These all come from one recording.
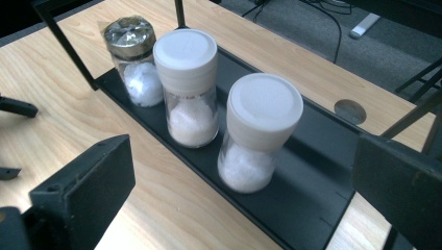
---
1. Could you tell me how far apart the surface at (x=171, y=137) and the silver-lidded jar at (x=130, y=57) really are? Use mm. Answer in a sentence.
I get 121mm.
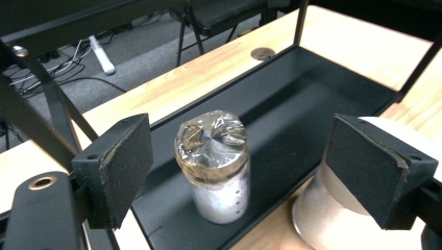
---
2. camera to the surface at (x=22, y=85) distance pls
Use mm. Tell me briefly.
Looks like 1778mm.
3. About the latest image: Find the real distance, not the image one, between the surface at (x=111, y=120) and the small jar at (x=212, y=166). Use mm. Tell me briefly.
Estimated: 285mm.
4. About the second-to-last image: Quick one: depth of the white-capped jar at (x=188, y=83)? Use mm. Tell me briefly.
Close to 213mm.
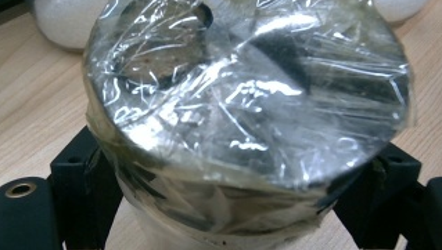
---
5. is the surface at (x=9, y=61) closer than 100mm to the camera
no
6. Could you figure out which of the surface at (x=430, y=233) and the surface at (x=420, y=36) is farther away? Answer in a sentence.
The surface at (x=420, y=36) is the more distant one.
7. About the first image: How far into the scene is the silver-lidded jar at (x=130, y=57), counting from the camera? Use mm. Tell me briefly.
Around 272mm.
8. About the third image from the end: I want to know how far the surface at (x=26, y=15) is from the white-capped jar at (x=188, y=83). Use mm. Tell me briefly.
Roughly 1812mm in a straight line.
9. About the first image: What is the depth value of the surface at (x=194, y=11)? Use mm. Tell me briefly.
Maybe 531mm.
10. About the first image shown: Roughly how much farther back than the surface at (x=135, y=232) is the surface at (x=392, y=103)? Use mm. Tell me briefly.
by 134mm
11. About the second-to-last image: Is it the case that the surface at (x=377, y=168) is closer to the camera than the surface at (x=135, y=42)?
yes
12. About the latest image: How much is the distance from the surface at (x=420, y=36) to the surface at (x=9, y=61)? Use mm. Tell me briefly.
Estimated: 318mm.
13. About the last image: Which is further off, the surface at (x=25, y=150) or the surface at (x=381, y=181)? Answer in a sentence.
I think the surface at (x=25, y=150).
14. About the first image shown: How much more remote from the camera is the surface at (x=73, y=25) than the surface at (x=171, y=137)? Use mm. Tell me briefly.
Close to 151mm.
